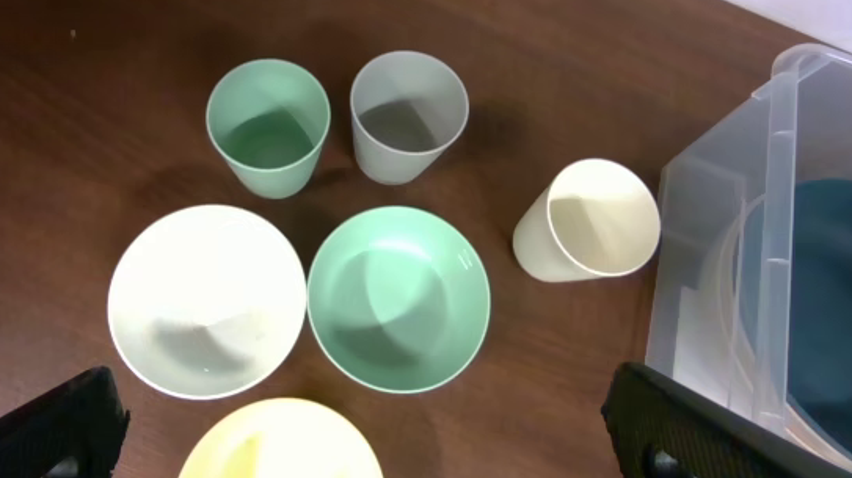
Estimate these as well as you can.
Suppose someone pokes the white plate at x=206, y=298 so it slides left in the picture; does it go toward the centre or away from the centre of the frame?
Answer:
away from the centre
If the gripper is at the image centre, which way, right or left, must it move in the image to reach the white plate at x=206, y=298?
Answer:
left
